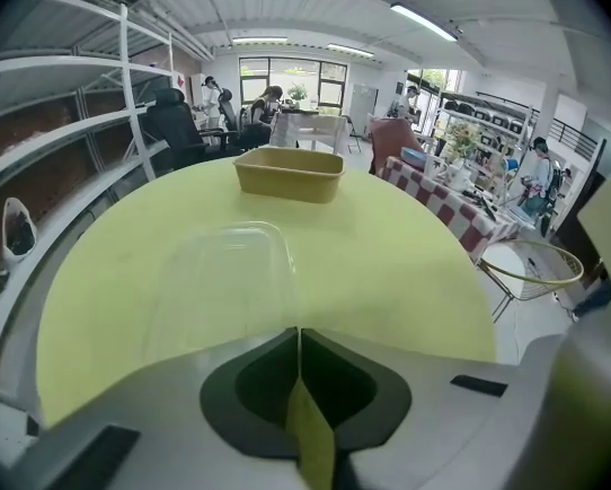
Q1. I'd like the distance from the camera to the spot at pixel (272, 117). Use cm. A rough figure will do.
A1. Approx. 206 cm.

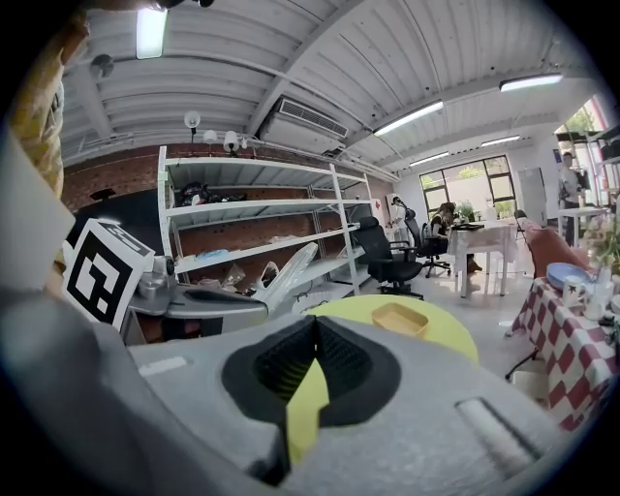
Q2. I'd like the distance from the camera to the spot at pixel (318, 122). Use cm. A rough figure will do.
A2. Approx. 181 cm.

